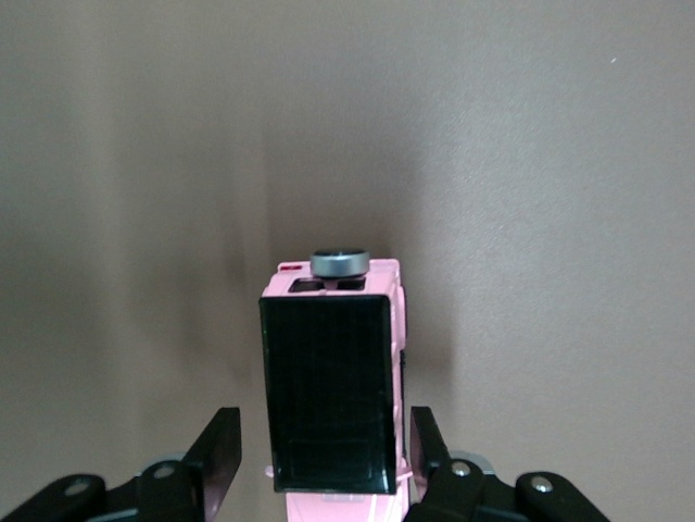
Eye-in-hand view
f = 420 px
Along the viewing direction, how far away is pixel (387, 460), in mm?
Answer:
It's roughly 135 millimetres from the lens.
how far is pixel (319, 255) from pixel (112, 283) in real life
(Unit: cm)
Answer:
The distance is about 10.9 centimetres.
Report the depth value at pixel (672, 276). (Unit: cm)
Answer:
I'd say 16.9 centimetres.
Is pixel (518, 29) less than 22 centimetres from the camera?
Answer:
yes
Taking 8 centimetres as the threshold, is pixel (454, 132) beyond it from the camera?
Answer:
yes
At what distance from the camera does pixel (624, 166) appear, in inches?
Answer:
Its depth is about 6.5 inches.
